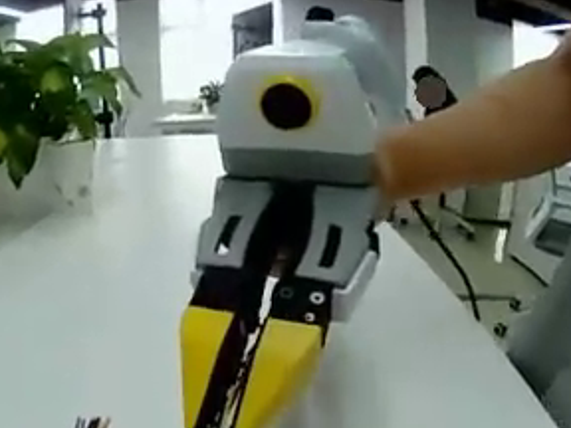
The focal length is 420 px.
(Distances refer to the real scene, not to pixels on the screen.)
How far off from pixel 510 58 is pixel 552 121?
5753mm

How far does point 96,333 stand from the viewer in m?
0.28

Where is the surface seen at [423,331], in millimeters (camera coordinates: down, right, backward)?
(91, 114, -316)

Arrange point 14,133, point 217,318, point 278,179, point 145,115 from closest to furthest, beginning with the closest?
point 217,318 < point 278,179 < point 14,133 < point 145,115

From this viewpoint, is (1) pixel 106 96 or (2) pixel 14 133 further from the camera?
(1) pixel 106 96

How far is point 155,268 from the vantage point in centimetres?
41.0

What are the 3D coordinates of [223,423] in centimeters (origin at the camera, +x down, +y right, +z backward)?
(7.4, -2.1, -13.4)

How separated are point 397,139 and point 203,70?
535.5 centimetres

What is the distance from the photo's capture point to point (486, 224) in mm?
3649

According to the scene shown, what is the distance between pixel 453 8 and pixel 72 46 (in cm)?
518.9

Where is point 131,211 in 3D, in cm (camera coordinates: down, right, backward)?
(-0.8, -23.6, -61.6)

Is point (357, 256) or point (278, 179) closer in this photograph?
point (357, 256)

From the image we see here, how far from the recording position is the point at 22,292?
0.34m

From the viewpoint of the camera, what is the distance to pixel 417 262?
460mm

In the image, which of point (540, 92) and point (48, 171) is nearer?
point (540, 92)

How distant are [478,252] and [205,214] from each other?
115.79 inches

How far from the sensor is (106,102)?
64.2cm

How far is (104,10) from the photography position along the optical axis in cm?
184.9

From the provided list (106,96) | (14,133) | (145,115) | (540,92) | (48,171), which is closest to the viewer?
(540,92)

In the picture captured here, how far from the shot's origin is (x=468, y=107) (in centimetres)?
29.7

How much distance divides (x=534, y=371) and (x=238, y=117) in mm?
270

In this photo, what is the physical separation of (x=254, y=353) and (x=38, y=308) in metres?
0.27

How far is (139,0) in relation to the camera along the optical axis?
497.4 centimetres
